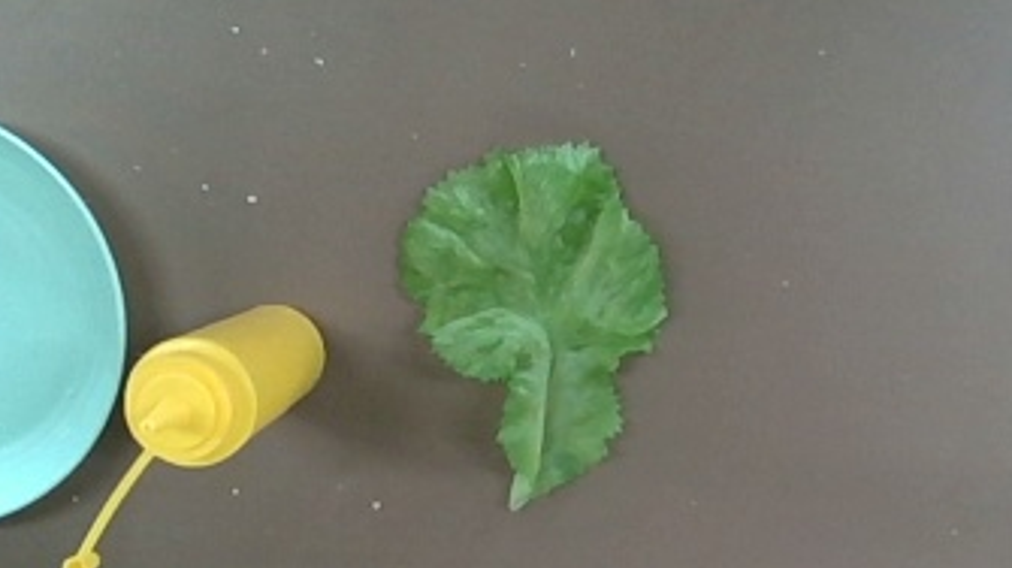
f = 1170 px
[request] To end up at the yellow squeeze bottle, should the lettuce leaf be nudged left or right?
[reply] left
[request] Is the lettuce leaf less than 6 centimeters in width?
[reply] no
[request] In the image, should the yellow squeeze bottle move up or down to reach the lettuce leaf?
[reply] up
